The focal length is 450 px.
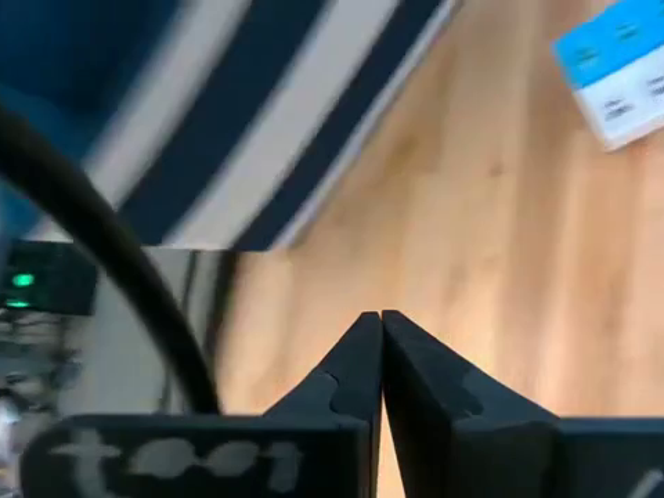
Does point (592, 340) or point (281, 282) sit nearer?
point (592, 340)

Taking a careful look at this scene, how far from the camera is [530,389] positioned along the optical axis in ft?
1.058

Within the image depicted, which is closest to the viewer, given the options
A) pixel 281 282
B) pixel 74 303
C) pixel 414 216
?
pixel 414 216

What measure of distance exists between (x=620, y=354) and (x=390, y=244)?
0.207m

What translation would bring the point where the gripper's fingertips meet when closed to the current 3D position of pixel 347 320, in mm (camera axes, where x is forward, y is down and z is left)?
(333, 50, -3)

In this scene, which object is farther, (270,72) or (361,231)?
(361,231)

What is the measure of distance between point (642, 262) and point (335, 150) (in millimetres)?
251

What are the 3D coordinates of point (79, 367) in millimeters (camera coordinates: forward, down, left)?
(2626, 691, 1473)

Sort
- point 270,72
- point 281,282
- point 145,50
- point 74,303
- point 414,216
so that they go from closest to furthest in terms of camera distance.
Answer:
point 145,50
point 270,72
point 414,216
point 281,282
point 74,303

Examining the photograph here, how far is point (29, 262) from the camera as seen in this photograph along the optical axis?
2479 millimetres

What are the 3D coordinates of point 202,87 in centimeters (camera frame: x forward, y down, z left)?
(26.3, -9.4, 7.5)

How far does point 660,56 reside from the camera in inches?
11.57

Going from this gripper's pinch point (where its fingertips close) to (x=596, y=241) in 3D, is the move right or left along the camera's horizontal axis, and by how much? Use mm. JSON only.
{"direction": "right", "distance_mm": 177}

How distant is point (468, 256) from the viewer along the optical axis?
1.229ft

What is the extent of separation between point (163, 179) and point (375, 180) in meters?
0.228

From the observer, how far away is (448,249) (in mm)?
388

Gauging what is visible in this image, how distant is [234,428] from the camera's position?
0.115ft

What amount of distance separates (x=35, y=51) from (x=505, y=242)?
46.1 cm

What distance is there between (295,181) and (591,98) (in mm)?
237

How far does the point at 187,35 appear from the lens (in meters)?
0.237

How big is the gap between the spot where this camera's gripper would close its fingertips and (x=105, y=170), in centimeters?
21.5

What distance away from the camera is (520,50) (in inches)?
15.10

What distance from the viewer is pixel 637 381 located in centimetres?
28.2

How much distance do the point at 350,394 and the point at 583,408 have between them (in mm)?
301

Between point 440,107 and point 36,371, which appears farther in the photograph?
point 36,371

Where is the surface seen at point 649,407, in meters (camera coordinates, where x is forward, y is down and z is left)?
(0.275, 0.100, -0.201)

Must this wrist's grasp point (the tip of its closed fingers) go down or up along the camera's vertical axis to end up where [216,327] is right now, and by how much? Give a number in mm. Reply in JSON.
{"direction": "down", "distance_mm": 78}
